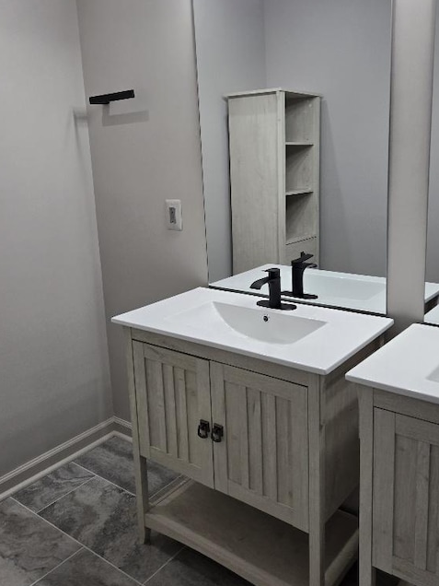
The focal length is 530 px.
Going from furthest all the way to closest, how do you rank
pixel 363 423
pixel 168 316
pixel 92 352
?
pixel 92 352, pixel 168 316, pixel 363 423

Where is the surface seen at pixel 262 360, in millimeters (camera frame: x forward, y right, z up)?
(1496, 122, -188)

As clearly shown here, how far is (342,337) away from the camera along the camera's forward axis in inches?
61.4

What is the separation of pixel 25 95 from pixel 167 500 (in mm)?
1757

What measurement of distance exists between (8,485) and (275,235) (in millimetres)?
1614

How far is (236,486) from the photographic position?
1687mm

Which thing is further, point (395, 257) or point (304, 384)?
point (395, 257)

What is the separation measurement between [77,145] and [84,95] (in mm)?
237

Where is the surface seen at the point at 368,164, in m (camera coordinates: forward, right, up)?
(1.68, 0.49, 0.42)

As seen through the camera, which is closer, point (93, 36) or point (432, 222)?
point (432, 222)

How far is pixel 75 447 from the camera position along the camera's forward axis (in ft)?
8.78

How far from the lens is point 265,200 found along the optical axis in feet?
6.44

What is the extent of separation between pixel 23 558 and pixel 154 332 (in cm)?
101

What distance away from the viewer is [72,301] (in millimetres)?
2560

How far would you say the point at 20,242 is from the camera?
2.31 m

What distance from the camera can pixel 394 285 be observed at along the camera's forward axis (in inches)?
67.2

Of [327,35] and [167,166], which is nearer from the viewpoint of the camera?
[327,35]

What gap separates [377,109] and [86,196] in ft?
4.83

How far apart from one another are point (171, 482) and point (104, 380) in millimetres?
645

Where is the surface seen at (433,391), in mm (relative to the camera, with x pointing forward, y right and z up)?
(1191, 483, -220)

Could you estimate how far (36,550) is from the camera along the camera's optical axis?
2.06m

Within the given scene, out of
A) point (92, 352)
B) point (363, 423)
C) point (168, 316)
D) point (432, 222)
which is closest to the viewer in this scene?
point (363, 423)

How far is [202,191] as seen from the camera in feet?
7.01
